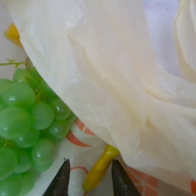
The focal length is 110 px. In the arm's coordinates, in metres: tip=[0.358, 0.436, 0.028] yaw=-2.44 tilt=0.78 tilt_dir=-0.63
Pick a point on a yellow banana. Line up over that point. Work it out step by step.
Yellow banana: at (99, 168)
Going straight down, the gripper lands at: (92, 164)
Gap right in the image ≈ 0.007 m
Gap up in the image ≈ -0.002 m
Image right, in the arm's axes = (cos(yaw), sin(yaw)) = (cos(-2.44), sin(-2.44)) = (-0.764, -0.645)
Image up, in the arm's axes = (-sin(yaw), cos(yaw)) = (0.645, -0.764)
Move = gap right * image right + gap up * image up = 0.007 * (-0.764, -0.645) + (-0.002) * (0.645, -0.764) = (-0.007, -0.003) m
Target = tip + move = (0.358, 0.436) + (-0.007, -0.003) = (0.351, 0.433) m
Distance to move = sqrt((-0.007)^2 + (-0.003)^2) = 0.008 m
Lined up before moving (within 0.02 m)? 0.008 < 0.02, so yes
